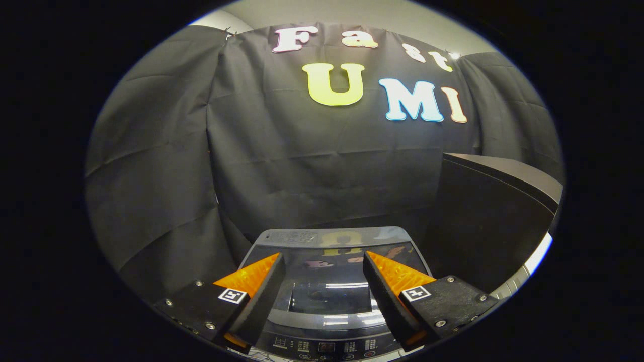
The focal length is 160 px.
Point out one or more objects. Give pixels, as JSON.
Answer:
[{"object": "control panel", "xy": [327, 347]}, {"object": "cabinet", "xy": [493, 216]}, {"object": "washing machine", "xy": [329, 281]}]

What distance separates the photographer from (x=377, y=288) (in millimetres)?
92

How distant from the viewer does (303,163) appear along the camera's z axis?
0.58 metres

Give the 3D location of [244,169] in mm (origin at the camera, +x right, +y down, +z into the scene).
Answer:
(-290, -75, 540)

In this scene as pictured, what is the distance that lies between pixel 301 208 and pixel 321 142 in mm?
288

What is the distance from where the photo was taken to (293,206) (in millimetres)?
596

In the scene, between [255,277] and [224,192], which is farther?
[224,192]

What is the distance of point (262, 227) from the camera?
580mm

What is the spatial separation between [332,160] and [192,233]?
0.63 meters

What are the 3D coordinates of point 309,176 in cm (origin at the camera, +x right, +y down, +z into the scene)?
(-5.9, -4.6, 59.1)

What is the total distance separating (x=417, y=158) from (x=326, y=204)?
0.44 metres

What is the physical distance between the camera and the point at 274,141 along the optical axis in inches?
21.63

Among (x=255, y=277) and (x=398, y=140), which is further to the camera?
(x=398, y=140)

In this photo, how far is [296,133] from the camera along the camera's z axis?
0.56 metres

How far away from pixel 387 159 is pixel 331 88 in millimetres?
395

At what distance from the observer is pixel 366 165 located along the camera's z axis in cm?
60.5

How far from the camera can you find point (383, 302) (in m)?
0.07

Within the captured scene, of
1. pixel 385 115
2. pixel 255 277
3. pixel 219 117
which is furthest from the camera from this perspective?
pixel 385 115
